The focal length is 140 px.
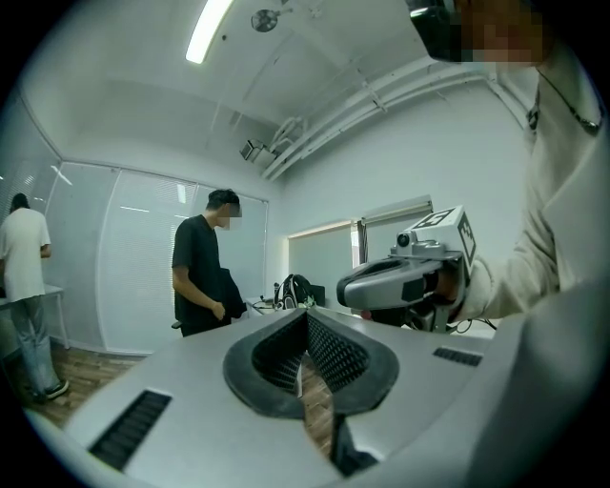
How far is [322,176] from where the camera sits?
6.222ft

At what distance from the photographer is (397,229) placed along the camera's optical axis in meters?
1.23

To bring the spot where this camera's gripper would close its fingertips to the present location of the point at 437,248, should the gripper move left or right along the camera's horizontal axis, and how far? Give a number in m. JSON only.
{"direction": "right", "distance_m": 0.138}

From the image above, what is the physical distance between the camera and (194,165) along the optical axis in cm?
154.4

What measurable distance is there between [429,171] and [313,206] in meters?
1.42

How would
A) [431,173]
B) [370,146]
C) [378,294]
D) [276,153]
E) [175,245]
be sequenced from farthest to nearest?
[276,153] > [370,146] > [431,173] > [175,245] > [378,294]

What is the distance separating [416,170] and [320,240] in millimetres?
1344

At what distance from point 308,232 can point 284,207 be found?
0.79 metres

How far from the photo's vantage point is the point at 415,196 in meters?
1.07

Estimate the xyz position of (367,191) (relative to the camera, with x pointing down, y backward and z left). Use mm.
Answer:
(-563, -1413, -662)

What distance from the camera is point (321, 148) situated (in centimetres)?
197.8

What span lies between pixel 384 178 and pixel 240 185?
1953 mm

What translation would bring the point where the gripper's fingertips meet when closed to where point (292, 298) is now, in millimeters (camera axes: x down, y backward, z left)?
(479, -1224, 135)

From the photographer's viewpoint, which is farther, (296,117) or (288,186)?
(288,186)

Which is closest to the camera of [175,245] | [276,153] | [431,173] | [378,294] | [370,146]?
[378,294]

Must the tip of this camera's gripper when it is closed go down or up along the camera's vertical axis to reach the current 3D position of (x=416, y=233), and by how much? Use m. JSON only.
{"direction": "up", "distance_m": 0.067}

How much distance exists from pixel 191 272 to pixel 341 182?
5.690 ft

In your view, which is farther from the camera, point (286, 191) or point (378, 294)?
point (286, 191)

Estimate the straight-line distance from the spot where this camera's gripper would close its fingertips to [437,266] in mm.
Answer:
130

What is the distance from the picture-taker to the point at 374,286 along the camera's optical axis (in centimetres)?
11.4

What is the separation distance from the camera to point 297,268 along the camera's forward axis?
215.5cm

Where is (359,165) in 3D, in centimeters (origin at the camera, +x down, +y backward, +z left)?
(-91.9, -150.1, -63.7)

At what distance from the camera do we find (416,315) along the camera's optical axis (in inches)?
5.36

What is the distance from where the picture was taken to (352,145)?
1.59 metres

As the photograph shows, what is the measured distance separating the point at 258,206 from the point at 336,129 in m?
1.55

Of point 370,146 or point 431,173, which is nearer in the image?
point 431,173

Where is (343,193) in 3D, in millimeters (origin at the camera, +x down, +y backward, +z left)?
(-608, -1632, -457)
